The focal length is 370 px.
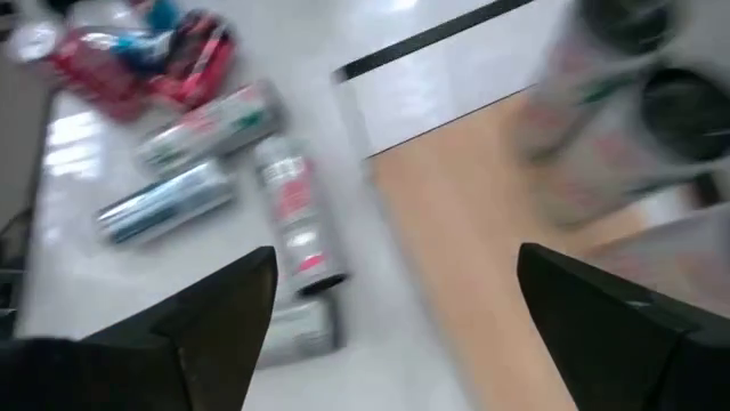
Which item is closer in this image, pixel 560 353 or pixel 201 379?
pixel 201 379

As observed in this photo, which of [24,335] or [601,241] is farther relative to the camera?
[24,335]

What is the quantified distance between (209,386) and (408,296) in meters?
0.315

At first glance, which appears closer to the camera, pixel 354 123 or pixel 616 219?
pixel 616 219

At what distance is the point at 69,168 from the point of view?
1.542 feet

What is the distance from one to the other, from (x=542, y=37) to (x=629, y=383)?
0.461 meters

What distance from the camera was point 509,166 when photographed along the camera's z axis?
0.346 metres

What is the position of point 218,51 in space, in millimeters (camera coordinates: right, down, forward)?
(-168, -179, 427)

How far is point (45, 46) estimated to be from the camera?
0.356m

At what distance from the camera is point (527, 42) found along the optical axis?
0.432 meters

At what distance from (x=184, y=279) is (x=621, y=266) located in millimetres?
408

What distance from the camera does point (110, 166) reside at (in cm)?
46.2

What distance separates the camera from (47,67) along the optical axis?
0.364 meters

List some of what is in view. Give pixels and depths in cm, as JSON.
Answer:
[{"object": "board", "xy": [479, 228], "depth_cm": 33.3}]

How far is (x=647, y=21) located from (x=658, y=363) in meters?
0.214

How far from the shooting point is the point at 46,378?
3.7 cm

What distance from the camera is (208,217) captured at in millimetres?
424

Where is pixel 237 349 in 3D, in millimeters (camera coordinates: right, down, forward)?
(-27, 31, 79)
